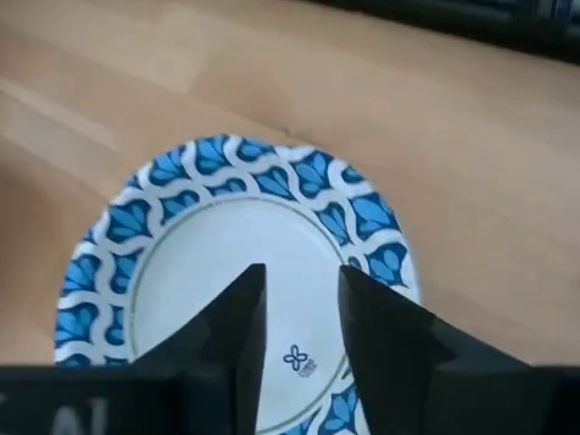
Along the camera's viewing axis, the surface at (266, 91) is 26.6cm out.
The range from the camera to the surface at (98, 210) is 26.7cm.
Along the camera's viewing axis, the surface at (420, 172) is 22.4cm out.
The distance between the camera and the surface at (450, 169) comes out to 22.1cm.
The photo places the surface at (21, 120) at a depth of 31.5cm.
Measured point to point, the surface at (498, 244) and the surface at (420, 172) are 5.5cm apart.
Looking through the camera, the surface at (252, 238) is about 23.0cm away.
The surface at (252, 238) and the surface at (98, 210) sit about 12.0cm from each other.
